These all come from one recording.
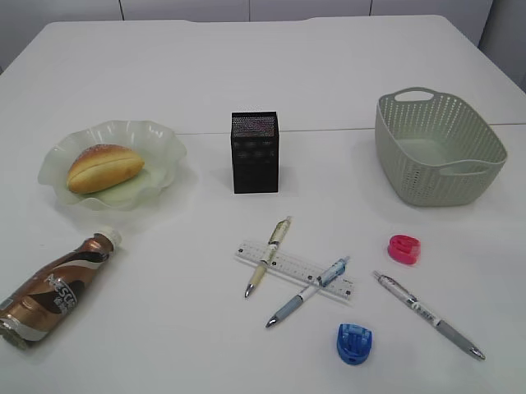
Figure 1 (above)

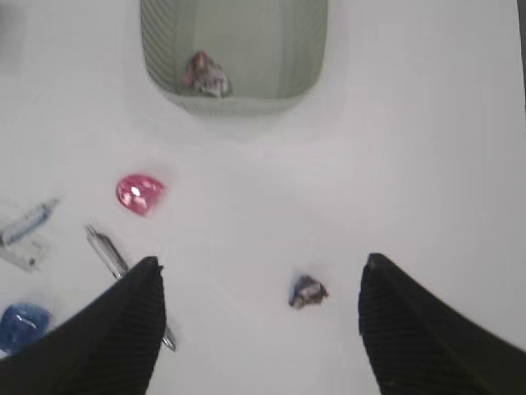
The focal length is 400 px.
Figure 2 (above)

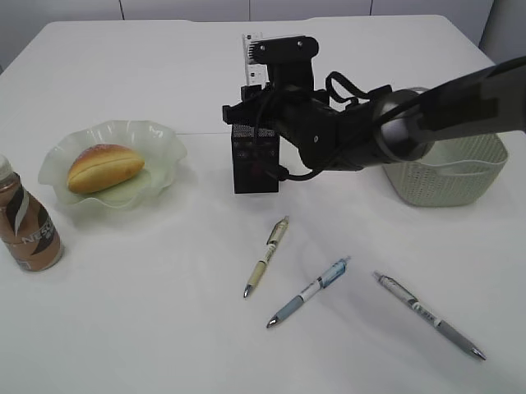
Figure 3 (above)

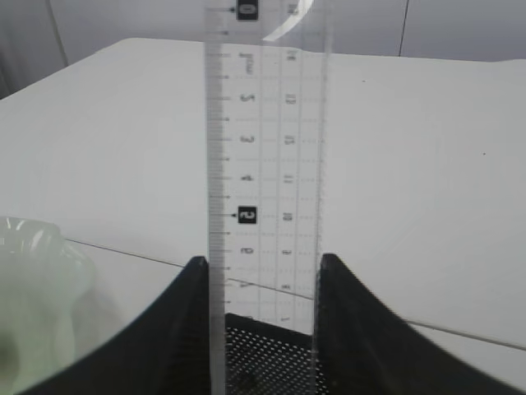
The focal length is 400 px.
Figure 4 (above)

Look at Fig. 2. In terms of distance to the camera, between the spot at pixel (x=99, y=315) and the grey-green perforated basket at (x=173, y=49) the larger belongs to the grey-green perforated basket at (x=173, y=49).
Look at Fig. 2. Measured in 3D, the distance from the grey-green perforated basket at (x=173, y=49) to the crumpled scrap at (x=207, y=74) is 4.4 cm.
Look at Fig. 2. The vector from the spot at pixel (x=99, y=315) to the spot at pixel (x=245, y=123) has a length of 34.5 cm.
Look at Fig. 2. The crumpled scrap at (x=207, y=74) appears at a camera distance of 40.9 cm.
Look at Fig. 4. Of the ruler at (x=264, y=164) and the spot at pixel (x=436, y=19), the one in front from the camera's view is the ruler at (x=264, y=164).
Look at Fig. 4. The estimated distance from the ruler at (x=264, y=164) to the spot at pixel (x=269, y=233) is 2.0 cm.
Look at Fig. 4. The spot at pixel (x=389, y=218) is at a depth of 38.4 cm.
